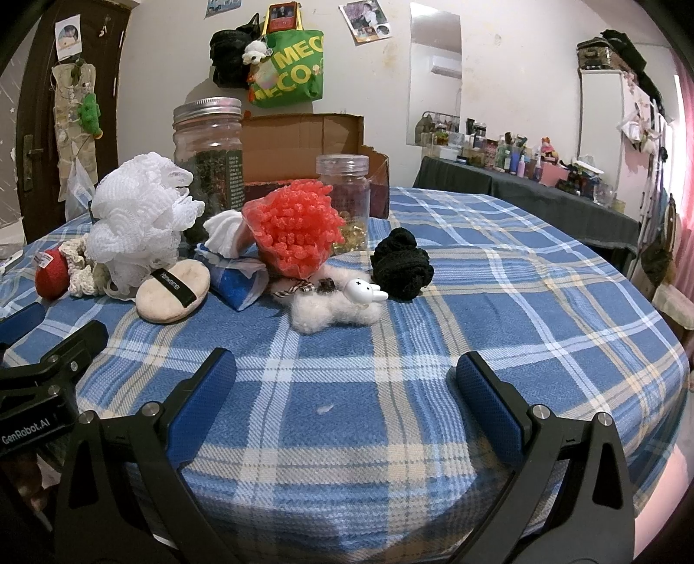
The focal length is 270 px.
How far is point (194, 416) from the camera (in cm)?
6.7
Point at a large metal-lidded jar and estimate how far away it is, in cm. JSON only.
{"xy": [208, 152], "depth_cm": 15.8}
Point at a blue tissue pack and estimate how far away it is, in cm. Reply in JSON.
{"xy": [238, 277], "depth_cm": 14.8}
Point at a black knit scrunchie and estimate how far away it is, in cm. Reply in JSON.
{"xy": [403, 264], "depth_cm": 15.0}
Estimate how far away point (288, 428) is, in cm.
8.0
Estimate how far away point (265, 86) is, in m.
0.92
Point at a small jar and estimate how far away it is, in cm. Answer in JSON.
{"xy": [342, 195], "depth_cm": 19.2}
